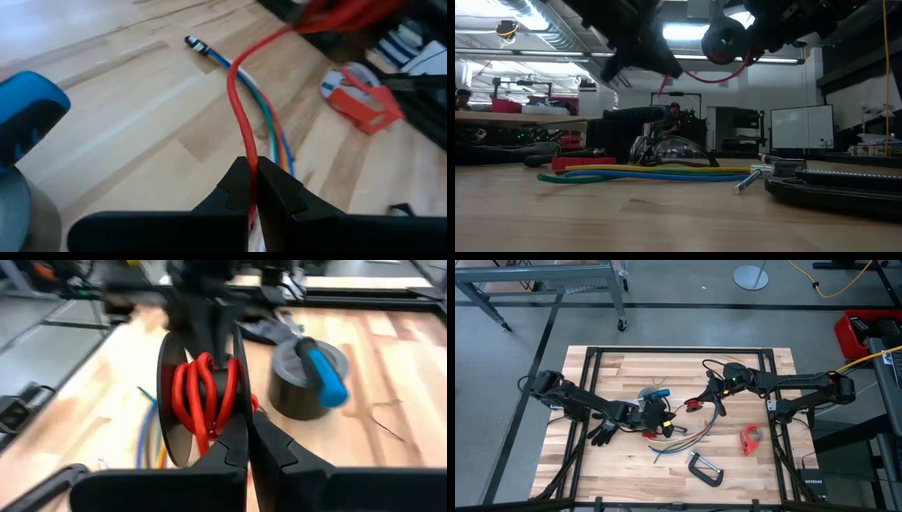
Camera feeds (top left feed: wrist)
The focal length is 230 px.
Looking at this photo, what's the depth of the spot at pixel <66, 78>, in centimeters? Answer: 25.2cm
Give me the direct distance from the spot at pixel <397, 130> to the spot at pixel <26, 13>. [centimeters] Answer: 61.5cm
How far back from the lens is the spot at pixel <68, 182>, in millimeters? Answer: 200mm
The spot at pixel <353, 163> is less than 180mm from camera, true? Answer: No
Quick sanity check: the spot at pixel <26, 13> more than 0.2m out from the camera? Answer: Yes
